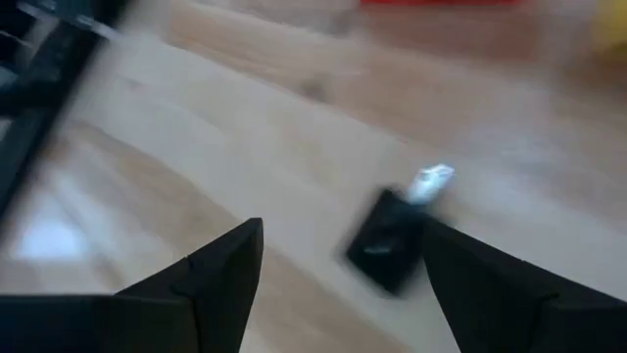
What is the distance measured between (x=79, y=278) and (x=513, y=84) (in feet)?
1.049

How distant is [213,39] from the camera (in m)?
0.243

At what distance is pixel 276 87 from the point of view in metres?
0.206

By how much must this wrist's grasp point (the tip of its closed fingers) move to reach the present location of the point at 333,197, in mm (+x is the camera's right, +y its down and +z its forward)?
(0, -8, 63)

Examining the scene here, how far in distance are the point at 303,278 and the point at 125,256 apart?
146 millimetres

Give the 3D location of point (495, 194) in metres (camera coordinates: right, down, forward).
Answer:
(0.080, 0.007, 0.140)

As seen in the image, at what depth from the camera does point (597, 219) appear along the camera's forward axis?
0.123 metres

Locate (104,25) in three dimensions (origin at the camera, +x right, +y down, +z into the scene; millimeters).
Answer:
(-213, -156, 321)

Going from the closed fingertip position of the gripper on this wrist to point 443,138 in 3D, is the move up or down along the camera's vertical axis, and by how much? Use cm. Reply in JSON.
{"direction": "up", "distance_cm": 3.8}

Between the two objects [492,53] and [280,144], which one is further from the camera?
[280,144]

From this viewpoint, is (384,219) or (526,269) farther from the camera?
(384,219)

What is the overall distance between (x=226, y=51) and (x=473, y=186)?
7.50 inches

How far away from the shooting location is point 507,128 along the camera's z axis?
5.63 inches

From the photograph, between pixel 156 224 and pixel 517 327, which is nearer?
pixel 517 327

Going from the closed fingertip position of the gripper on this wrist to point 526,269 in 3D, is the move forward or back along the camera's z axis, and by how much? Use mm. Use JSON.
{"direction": "back", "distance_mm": 39}

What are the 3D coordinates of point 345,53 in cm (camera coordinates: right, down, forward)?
(1.9, -7.4, 18.9)

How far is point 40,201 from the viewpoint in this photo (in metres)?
0.299

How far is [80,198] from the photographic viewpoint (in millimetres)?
273

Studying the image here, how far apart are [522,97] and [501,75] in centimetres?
1.5

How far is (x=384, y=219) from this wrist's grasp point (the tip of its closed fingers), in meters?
0.052

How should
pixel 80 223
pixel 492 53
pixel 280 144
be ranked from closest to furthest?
pixel 492 53, pixel 280 144, pixel 80 223

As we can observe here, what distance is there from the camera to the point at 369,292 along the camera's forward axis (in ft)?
0.502

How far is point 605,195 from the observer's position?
123mm

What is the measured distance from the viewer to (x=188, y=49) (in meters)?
0.254

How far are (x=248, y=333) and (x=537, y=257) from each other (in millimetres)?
146

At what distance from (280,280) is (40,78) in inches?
13.28

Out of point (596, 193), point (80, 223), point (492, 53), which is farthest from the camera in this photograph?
point (80, 223)
